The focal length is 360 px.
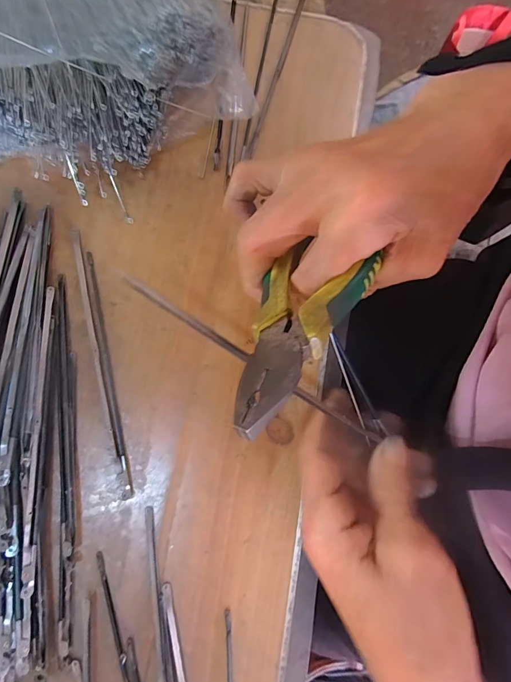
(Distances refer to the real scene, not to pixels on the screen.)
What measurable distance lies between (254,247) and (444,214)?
0.085 metres

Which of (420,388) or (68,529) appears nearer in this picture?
(68,529)

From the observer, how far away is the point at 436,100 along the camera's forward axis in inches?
7.47

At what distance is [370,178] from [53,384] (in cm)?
21.7

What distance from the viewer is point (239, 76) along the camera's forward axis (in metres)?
0.251

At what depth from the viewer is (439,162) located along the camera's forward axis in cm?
16.6

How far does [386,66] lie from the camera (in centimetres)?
110.3

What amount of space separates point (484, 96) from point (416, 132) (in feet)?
0.117

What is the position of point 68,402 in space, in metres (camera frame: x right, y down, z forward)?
(-0.129, 0.042, 0.230)

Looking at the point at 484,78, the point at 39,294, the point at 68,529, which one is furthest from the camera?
the point at 39,294

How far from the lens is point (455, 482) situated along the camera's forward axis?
0.975 ft

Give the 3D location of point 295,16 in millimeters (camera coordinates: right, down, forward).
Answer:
(28, -268, 310)

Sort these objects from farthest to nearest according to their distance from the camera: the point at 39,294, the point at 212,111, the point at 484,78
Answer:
the point at 212,111 > the point at 39,294 > the point at 484,78

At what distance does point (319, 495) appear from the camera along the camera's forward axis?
0.187 meters

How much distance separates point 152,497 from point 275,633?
0.371 ft

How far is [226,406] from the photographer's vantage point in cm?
25.5

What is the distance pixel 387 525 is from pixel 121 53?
311 mm

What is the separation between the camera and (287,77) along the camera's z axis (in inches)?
11.90

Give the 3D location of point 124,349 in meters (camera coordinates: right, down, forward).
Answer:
(-0.094, 0.006, 0.243)

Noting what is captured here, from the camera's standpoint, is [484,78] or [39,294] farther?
[39,294]

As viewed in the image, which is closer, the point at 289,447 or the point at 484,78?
the point at 484,78

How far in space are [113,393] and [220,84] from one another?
221 millimetres

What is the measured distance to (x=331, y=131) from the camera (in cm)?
29.6
